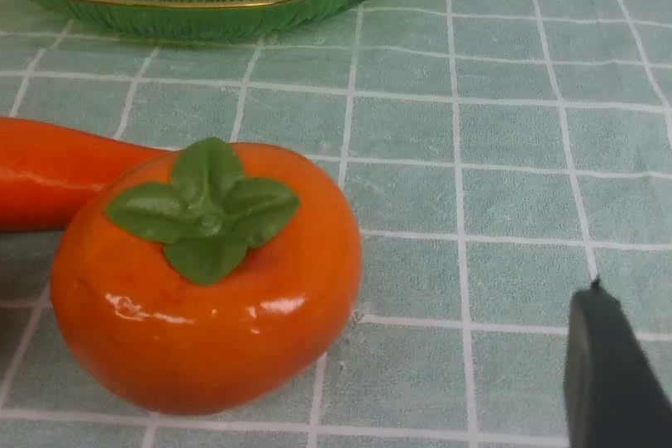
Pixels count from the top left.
Query: Quick one: is the persimmon at (x=207, y=264) under 5 cm wide?
1) No 2) Yes
Result: 1
Query: Along the viewing direction, how far away is the persimmon at (x=207, y=264)?
1) 19.8 cm 2) 36.2 cm 3) 10.8 cm 4) 5.9 cm
Result: 1
